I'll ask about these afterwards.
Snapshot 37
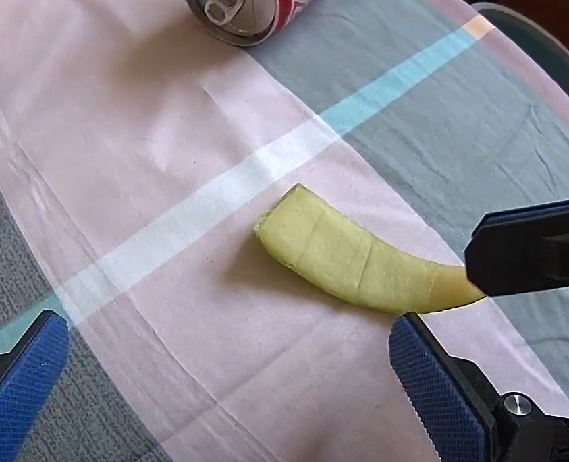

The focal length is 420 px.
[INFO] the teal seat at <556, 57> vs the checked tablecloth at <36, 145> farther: the teal seat
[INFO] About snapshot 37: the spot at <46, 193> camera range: 0.141 meters
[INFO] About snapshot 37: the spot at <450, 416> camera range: 0.081 meters
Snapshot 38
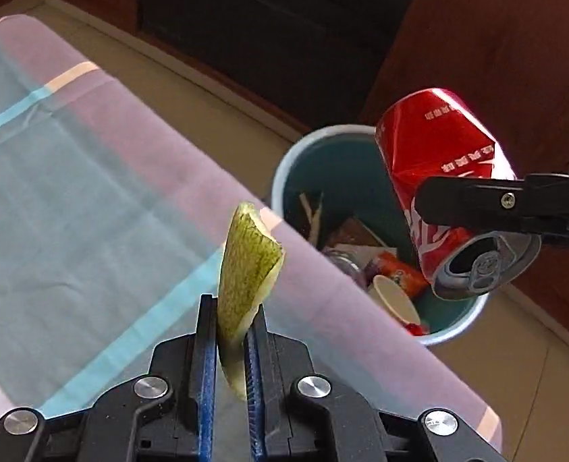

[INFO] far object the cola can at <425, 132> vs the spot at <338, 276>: the spot at <338, 276>
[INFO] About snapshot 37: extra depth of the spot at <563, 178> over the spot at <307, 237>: 0.058 meters
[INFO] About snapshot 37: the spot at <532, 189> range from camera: 0.193 meters
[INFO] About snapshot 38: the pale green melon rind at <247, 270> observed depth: 0.097 meters
